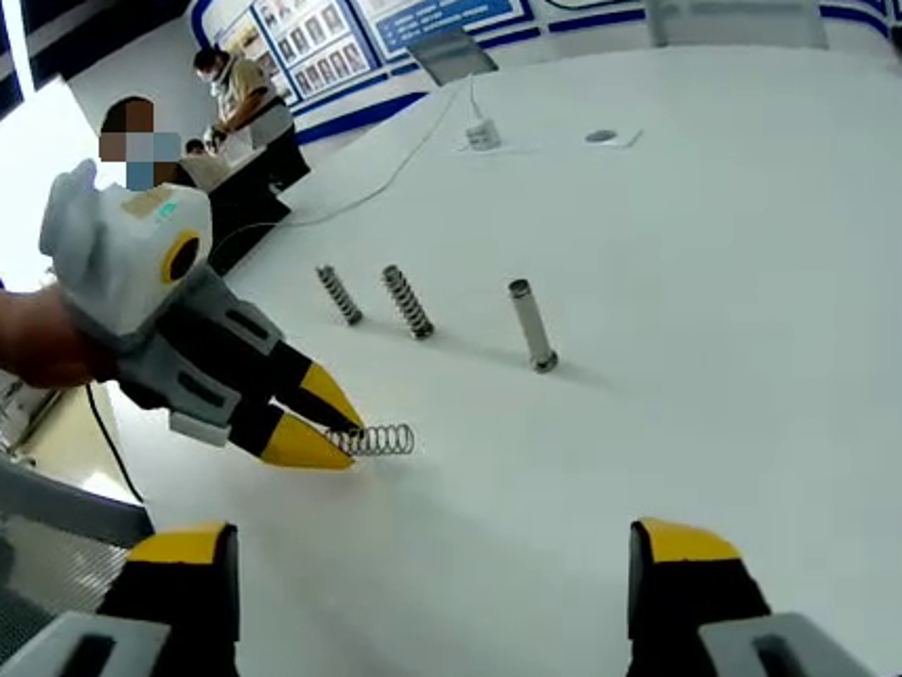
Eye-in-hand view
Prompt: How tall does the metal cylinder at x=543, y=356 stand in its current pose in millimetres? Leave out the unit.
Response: 54

